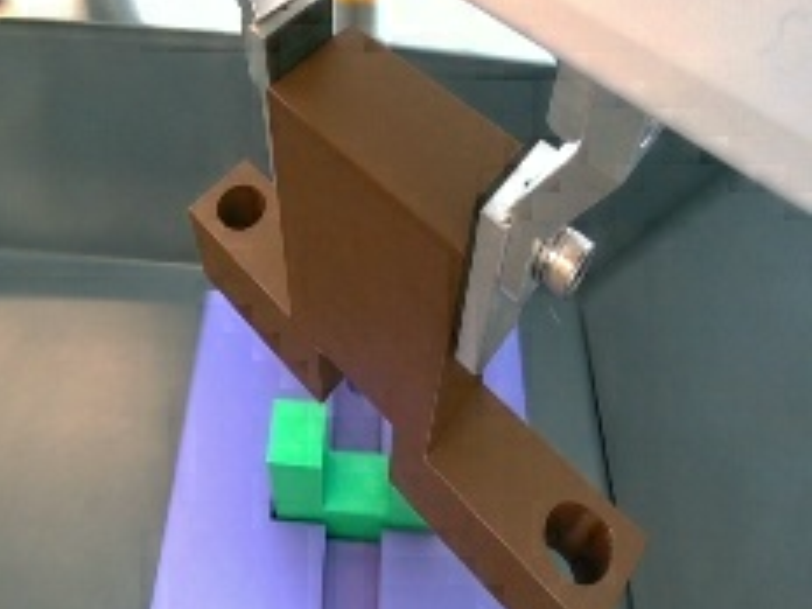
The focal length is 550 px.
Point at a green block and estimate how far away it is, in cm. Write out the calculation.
Position in the image: (295, 446)
Endpoints: (267, 458), (323, 461)
Size in the image = √((323 − 267)² + (461 − 458)²) = 56 px
Real size ≈ 3.0 cm
Distance from the camera = focal length × real size ÷ size in the image = 550 × 3.0 ÷ 56 = 29.5 cm
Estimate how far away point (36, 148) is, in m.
0.423
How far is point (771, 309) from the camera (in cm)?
35.0
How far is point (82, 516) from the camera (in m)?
0.383
